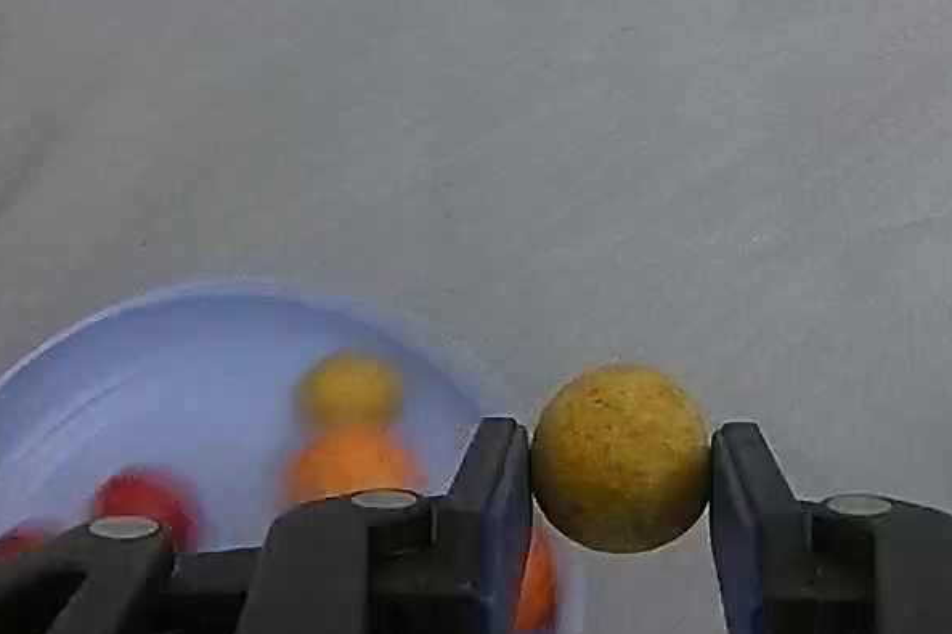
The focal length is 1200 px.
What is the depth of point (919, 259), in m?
0.380
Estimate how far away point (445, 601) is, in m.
0.097
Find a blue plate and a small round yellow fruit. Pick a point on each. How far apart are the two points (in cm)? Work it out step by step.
Blue plate: at (182, 381), depth ~ 34.0 cm
Small round yellow fruit: at (620, 438), depth ~ 13.8 cm
Difference across the image ~ 13.9 cm
Depth difference = 34.0 - 13.8 = 20.2 cm
Straight-line distance = sqrt(difference across the image**2 + depth difference**2) = sqrt(13.9**2 + 20.2**2) = 24.5 cm
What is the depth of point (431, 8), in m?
0.449
